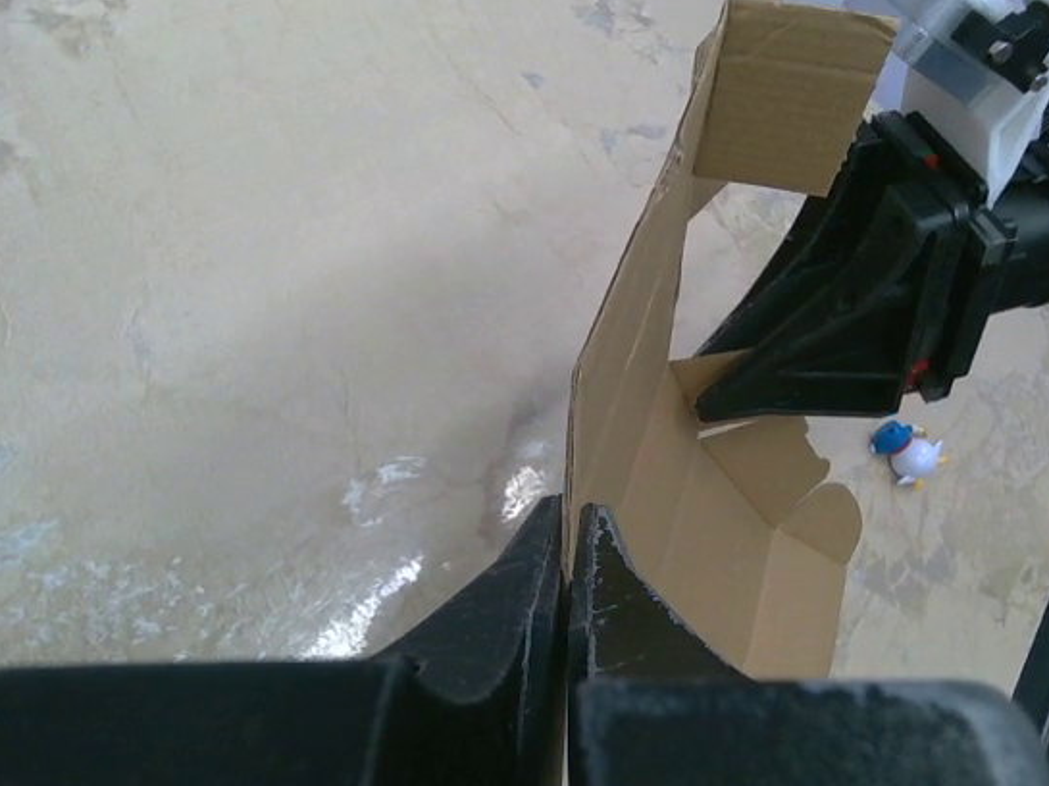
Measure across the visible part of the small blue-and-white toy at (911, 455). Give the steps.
Physical size ~ 4.3 cm
Endpoints: (881, 427), (931, 473)
Size in pixels = sqrt((931 - 881)**2 + (473 - 427)**2) = 68 px
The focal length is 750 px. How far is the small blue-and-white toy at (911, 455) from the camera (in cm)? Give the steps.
Depth = focal length * physical size / size in pixels = 750 * 4.3 / 68 = 47.4 cm
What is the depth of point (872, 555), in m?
0.47
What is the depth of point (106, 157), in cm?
39.0
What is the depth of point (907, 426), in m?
0.51
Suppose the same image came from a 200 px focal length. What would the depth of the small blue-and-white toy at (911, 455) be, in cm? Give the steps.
Depth = focal length * physical size / size in pixels = 200 * 4.3 / 68 = 12.6 cm
